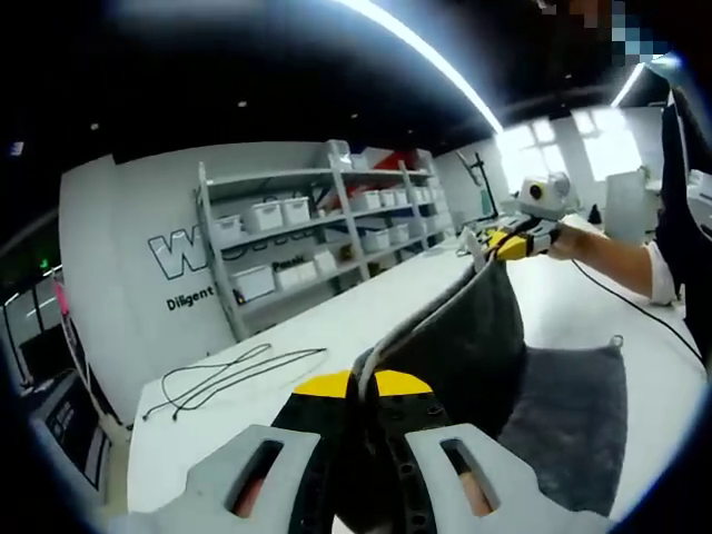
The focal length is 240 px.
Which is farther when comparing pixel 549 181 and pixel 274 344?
pixel 274 344

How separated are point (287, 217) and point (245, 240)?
494 mm

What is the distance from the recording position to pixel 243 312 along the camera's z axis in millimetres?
1777

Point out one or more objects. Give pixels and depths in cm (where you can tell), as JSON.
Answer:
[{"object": "towel", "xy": [468, 356], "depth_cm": 19.5}, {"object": "shelf", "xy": [322, 234], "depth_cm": 309.0}, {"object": "white counter", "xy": [334, 323], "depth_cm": 72.8}, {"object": "thin dark cable", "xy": [228, 374]}]

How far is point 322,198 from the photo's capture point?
3.187 m

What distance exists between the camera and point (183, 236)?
6.278 ft

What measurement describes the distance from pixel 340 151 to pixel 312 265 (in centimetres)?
150.9

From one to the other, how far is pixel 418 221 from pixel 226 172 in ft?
9.559

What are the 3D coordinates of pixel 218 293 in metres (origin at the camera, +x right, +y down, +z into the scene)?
(-1.484, 0.283, 2.140)

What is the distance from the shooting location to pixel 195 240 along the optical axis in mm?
2008

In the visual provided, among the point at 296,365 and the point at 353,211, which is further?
the point at 353,211

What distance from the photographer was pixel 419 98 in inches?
110.65

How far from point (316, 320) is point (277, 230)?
4.657 ft

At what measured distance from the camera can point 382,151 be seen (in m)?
4.494

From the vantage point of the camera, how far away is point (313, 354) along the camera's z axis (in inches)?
21.42

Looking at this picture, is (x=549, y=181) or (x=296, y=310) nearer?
(x=549, y=181)

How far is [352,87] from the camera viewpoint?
2.203 metres

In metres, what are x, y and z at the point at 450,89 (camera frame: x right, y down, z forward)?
(1.363, -2.685, 2.650)
